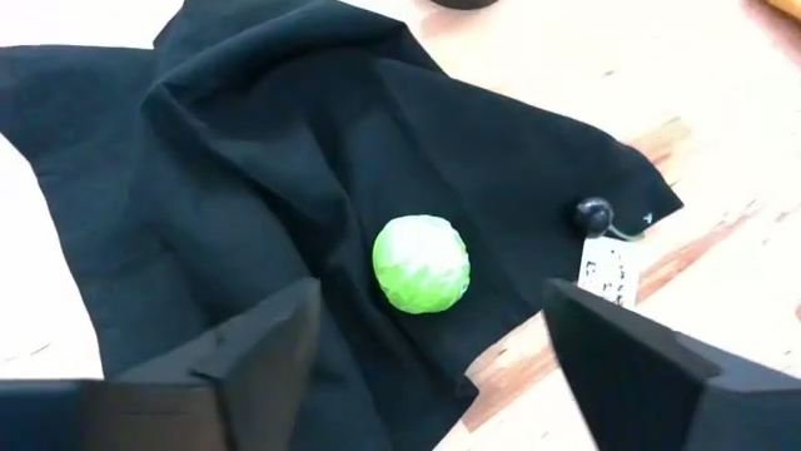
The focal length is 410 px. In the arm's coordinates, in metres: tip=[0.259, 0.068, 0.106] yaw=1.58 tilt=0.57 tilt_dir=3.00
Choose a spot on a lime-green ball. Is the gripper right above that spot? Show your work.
Lime-green ball: at (421, 261)
Spot straight below the gripper: (409, 307)
Gap right in the picture ≈ 0.005 m
Gap up in the picture ≈ 0.021 m
Picture right, in the arm's axes = (cos(yaw), sin(yaw)) = (cos(1.58), sin(1.58)) = (-0.009, 1.000)
Picture up, in the arm's axes = (-sin(yaw), cos(yaw)) = (-1.000, -0.009)
Move = gap right * picture right + gap up * picture up = 0.005 * (-0.009, 1.000) + 0.021 * (-1.000, -0.009) = (-0.021, 0.005) m
Target = tip + move = (0.259, 0.068) + (-0.021, 0.005) = (0.238, 0.073) m
Length of the move = sqrt((-0.021)^2 + 0.005^2) = 0.022 m
Lined up (within 0.02 m)? 0.022 >= 0.02, so no
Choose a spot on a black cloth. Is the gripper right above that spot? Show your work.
Black cloth: at (232, 149)
Spot straight below the gripper: (409, 307)
Gap right in the picture ≈ -0.083 m
Gap up in the picture ≈ 0.072 m
Picture right, in the arm's axes = (cos(yaw), sin(yaw)) = (cos(1.58), sin(1.58)) = (-0.009, 1.000)
Picture up, in the arm's axes = (-sin(yaw), cos(yaw)) = (-1.000, -0.009)
Move = gap right * picture right + gap up * picture up = -0.083 * (-0.009, 1.000) + 0.072 * (-1.000, -0.009) = (-0.071, -0.084) m
Target = tip + move = (0.259, 0.068) + (-0.071, -0.084) = (0.188, -0.016) m
Length of the move = sqrt((-0.071)^2 + (-0.084)^2) = 0.110 m
Lined up (within 0.02 m)? 0.110 >= 0.02, so no
